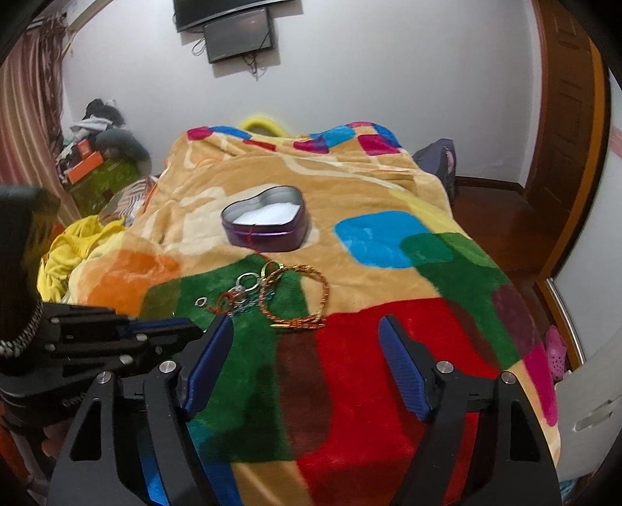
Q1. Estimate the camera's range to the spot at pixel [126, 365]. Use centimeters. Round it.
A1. about 8 centimeters

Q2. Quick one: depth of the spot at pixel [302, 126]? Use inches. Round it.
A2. about 52 inches

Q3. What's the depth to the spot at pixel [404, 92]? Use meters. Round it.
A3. about 1.10 meters

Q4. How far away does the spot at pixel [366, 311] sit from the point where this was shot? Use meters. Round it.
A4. about 0.17 meters

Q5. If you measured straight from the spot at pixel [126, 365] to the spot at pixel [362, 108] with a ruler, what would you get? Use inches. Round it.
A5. about 61 inches

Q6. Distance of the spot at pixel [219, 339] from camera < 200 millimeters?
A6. yep

